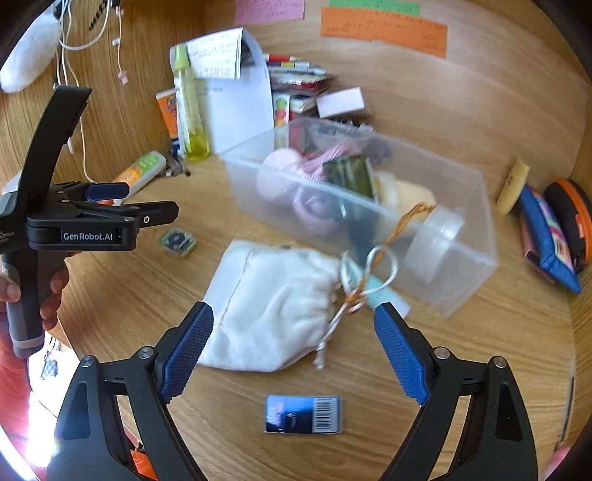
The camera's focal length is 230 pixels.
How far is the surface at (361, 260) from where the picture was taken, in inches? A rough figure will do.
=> 8 in
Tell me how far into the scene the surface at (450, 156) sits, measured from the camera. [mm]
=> 306 mm
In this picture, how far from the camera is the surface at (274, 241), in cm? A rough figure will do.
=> 23 cm
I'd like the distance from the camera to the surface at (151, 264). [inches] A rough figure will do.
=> 8 in
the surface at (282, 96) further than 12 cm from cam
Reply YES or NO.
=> YES
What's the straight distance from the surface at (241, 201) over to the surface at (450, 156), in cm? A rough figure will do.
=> 35 cm
